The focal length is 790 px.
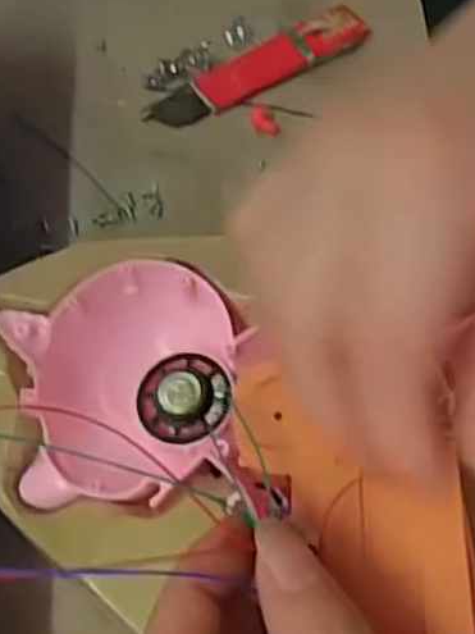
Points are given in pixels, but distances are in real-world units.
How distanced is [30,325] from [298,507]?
10.3 centimetres

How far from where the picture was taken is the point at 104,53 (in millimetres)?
358

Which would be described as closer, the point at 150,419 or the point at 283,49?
the point at 150,419

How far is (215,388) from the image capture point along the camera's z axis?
247 millimetres

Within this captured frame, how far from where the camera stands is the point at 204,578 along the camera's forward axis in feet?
0.579

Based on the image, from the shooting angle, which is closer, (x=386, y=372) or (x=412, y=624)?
(x=386, y=372)

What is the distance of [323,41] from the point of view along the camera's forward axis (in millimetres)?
346

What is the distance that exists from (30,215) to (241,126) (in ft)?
0.307

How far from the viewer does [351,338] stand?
0.508 feet

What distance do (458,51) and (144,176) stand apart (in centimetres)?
18.2

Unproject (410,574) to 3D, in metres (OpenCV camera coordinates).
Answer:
(0.042, 0.062, 0.197)

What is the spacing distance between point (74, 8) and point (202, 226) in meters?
0.133

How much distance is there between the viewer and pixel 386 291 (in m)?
0.151

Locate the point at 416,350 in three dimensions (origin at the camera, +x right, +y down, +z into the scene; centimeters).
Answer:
(3.5, 0.6, 15.2)

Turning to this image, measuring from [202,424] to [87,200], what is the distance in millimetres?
124

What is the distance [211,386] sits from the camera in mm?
247

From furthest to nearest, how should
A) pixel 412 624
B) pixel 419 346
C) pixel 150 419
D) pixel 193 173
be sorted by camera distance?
pixel 193 173 → pixel 150 419 → pixel 412 624 → pixel 419 346

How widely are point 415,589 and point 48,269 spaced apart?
5.74 inches

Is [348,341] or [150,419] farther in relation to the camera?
[150,419]

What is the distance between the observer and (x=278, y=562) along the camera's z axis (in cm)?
17.9

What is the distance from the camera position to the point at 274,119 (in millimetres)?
335

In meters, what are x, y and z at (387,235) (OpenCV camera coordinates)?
(0.029, -0.016, 0.149)

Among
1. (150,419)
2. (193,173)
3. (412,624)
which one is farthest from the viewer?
(193,173)
